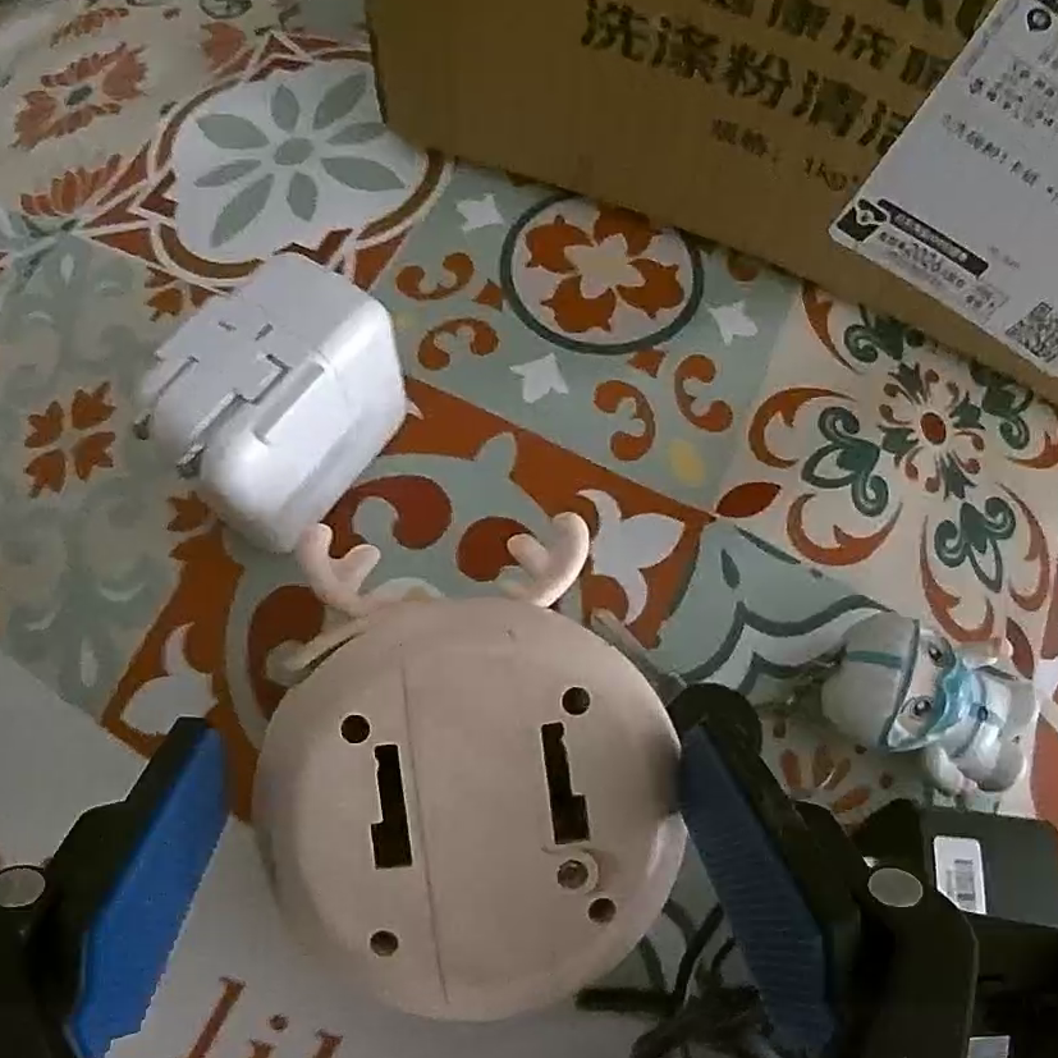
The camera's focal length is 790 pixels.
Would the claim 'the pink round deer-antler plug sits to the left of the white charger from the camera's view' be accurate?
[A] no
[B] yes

[A] no

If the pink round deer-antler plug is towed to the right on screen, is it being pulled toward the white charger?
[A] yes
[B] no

[B] no

